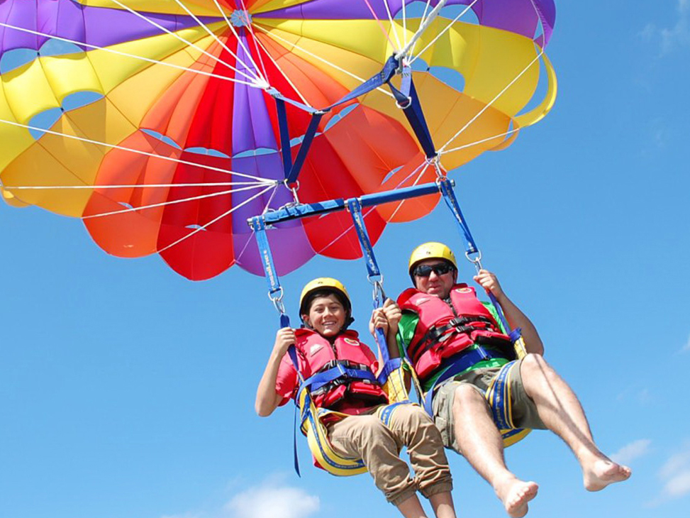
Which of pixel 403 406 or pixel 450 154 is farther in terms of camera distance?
pixel 450 154

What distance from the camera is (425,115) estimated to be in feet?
22.5

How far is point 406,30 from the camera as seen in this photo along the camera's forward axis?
261 inches

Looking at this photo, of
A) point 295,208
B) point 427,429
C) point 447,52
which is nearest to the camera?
point 427,429

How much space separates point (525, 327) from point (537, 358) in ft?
1.53

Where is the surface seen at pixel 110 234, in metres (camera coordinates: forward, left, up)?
(6.98, 1.77, 0.19)

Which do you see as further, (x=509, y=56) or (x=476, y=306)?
(x=509, y=56)

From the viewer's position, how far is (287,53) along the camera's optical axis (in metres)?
6.80

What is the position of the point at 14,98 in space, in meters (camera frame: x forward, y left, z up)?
(6.29, 2.25, 1.09)

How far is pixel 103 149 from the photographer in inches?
263

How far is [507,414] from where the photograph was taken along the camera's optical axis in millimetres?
4488

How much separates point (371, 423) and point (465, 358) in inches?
27.7

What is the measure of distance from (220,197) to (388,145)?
1400 millimetres

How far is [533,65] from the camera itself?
6678mm

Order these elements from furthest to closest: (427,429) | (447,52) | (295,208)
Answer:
(447,52) → (295,208) → (427,429)

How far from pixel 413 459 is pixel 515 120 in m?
3.26

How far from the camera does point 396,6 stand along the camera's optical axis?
6573 millimetres

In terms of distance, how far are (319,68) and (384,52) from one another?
1.63ft

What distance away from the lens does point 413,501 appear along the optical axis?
426cm

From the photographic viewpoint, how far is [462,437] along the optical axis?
4277mm

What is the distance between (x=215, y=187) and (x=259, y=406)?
104 inches

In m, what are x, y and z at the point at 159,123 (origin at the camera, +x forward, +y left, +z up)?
(6.78, 1.37, 0.99)

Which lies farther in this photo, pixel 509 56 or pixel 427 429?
pixel 509 56
